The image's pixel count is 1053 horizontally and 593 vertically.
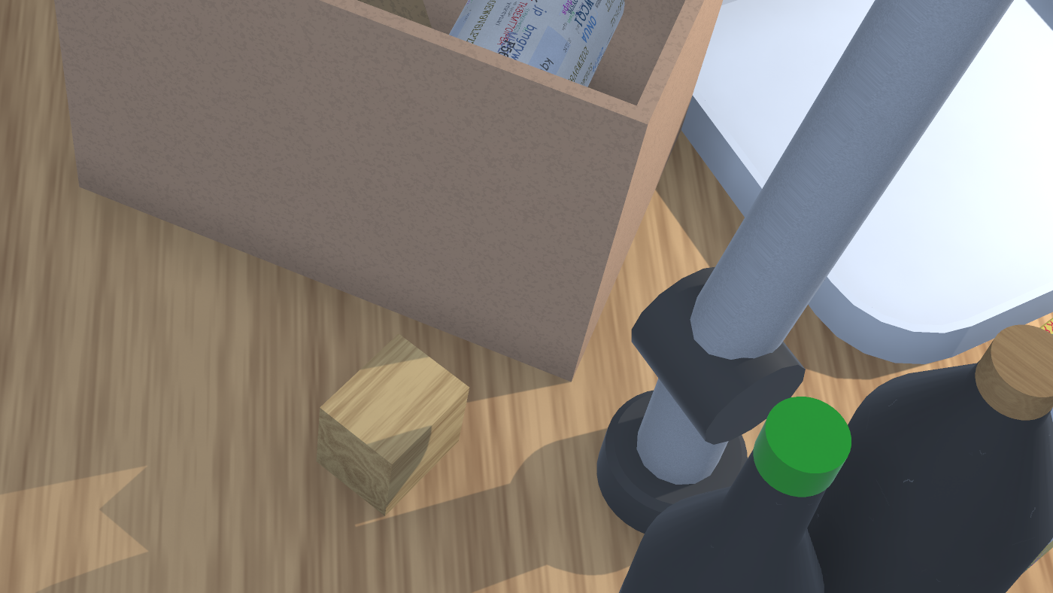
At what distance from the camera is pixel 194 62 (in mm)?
839

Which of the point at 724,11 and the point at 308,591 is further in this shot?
the point at 724,11

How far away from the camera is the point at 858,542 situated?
0.658 meters

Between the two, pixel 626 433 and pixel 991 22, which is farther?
pixel 626 433

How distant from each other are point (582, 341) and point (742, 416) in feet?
0.430

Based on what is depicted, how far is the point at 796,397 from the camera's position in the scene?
23.09 inches

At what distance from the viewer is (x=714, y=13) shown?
36.30 inches

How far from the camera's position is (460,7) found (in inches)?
40.31

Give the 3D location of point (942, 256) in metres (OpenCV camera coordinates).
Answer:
(0.248, -0.024, 1.016)

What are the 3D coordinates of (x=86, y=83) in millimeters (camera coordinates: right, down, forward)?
(-228, -111, 885)

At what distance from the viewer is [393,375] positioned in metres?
0.857

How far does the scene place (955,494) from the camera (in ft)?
2.042

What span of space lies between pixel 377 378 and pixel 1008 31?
0.530m

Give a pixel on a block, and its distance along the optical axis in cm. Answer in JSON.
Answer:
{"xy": [391, 424], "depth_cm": 84.1}

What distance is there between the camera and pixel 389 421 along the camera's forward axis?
0.842 meters

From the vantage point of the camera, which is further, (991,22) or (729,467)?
(729,467)

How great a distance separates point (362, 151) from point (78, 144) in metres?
0.186

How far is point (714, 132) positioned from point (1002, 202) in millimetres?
188
